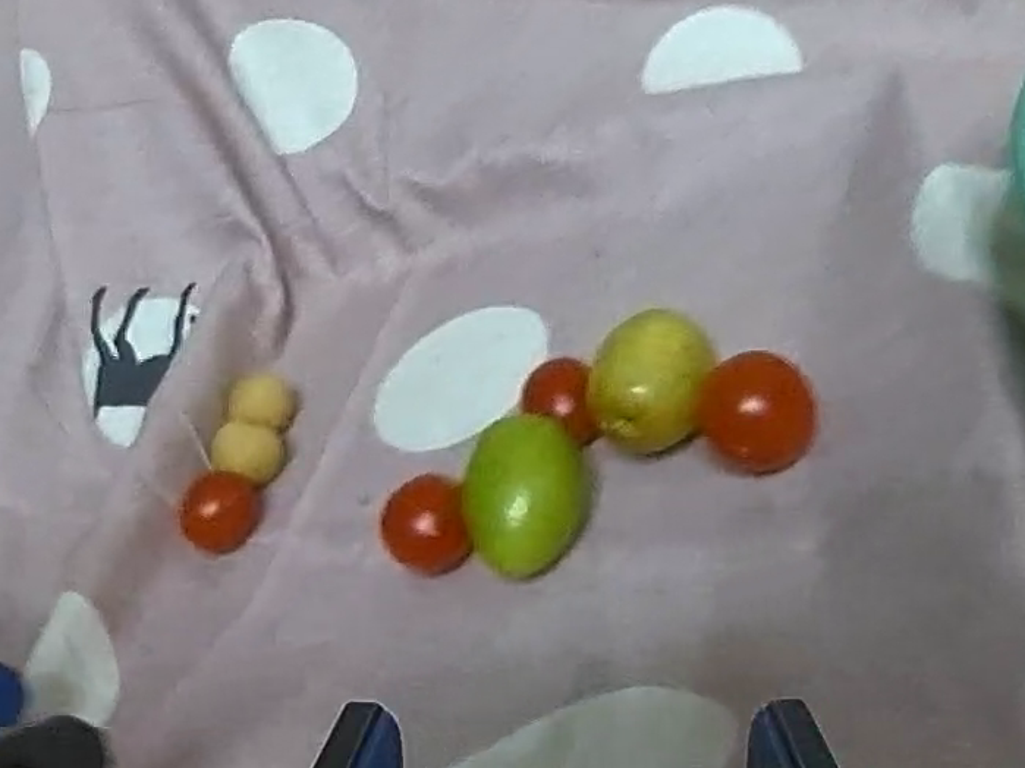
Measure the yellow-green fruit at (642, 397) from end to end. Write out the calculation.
Real span ≈ 4.1 cm
Opposite edges: (626, 448), (670, 312)
Span in pixels = √((670 − 626)² + (448 − 312)²) = 143 px
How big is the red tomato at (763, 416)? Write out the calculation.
Real span ≈ 3.2 cm
Opposite edges: (715, 368), (802, 455)
Span in pixels = √((802 − 715)² + (455 − 368)²) = 123 px
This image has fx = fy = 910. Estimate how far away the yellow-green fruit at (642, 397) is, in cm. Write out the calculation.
Depth = focal length × real span ÷ span in pixels = 910 × 4.1 ÷ 143 = 26.1 cm
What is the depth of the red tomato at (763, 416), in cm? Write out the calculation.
Depth = focal length × real span ÷ span in pixels = 910 × 3.2 ÷ 123 = 23.7 cm
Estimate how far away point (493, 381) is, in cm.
31.1
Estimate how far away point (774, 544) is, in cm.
21.9
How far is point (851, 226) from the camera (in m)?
0.267
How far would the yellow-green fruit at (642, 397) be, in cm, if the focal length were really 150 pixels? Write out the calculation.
Depth = focal length × real span ÷ span in pixels = 150 × 4.1 ÷ 143 = 4.3 cm
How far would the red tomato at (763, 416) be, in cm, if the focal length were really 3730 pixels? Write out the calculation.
Depth = focal length × real span ÷ span in pixels = 3730 × 3.2 ÷ 123 = 97.0 cm
